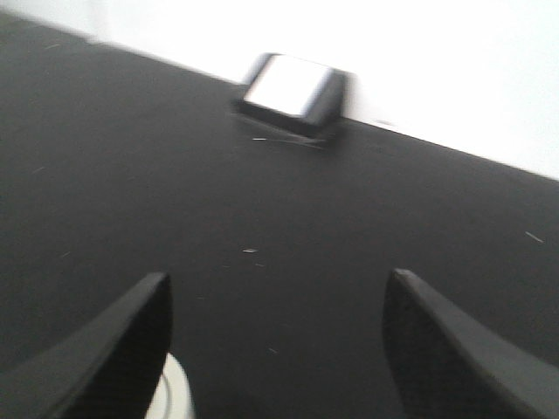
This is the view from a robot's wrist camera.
Input: More than 50 cm between the camera and pixel x=252, y=90? Return a boolean.
Output: True
Input: Tell me the distance between the camera and pixel x=304, y=255. Use centimeters.
Output: Approximately 41 cm.
Input: If I'm looking through this camera, how far away is pixel x=226, y=378, in centimeters?
Output: Approximately 31 cm.
